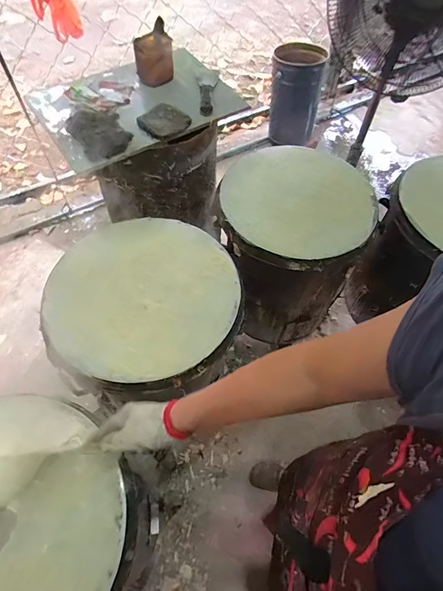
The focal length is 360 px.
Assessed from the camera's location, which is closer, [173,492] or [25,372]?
[173,492]

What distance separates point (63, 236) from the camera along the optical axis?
1.883 meters

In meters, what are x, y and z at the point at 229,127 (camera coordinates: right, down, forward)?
(0.054, -1.149, 2.496)

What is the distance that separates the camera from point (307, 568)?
40.3cm

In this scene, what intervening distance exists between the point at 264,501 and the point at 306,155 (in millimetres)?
1162

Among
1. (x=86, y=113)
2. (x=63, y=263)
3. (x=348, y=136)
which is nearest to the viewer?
(x=63, y=263)

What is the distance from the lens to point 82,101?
942mm

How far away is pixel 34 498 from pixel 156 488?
2.624 ft

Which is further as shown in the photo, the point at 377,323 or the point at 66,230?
the point at 66,230

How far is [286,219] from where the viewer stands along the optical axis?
0.905m

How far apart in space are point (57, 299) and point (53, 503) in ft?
1.140

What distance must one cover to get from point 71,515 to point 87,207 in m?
1.688

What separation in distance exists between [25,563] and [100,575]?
111 millimetres

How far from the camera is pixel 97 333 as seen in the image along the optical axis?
69.0cm

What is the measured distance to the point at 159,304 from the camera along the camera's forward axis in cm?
73.7

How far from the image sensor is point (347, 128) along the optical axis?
250.4cm

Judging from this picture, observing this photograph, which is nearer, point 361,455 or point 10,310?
point 361,455

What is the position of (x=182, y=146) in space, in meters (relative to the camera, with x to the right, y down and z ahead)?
(-0.098, -0.375, 0.917)

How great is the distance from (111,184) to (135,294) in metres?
0.434

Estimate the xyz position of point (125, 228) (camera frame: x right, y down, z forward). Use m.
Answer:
(-0.218, -0.154, 0.840)

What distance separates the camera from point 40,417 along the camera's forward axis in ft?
2.023

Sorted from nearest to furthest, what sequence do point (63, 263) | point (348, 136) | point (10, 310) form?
point (63, 263)
point (10, 310)
point (348, 136)

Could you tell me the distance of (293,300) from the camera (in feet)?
3.287
